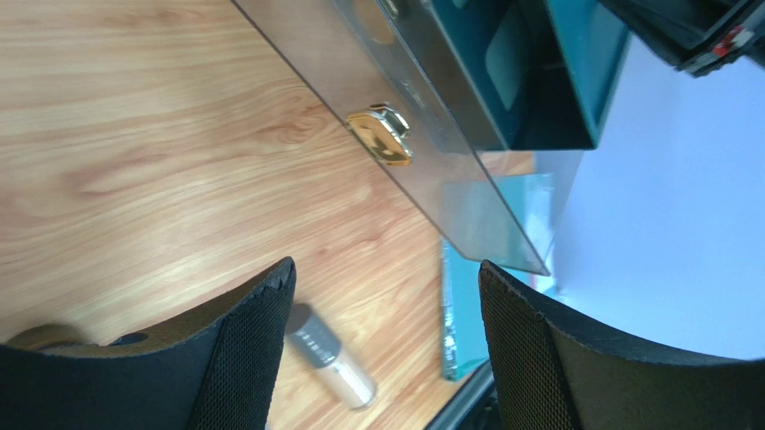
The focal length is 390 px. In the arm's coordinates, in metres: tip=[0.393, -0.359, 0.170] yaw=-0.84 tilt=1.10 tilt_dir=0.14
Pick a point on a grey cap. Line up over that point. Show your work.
Grey cap: at (309, 335)
Where the gripper would land: (211, 238)
Offset right in the picture ≈ 0.059 m
Offset up in the picture ≈ -0.073 m
Picture right, in the arm's axes = (cos(yaw), sin(yaw)) = (cos(-0.84), sin(-0.84)) = (0.667, -0.745)
Picture up, in the arm's axes = (-sin(yaw), cos(yaw)) = (0.745, 0.667)
Move = offset right × picture right + offset up × picture up = 0.059 × (0.667, -0.745) + (-0.073) × (0.745, 0.667) = (-0.015, -0.093) m
New position = tip + move = (0.393, -0.359) + (-0.015, -0.093) = (0.378, -0.452) m
Length of the move = √((-0.015)² + (-0.093)²) = 0.094 m
Lined up before moving (within 0.02 m)? 0.094 ≥ 0.02, so no
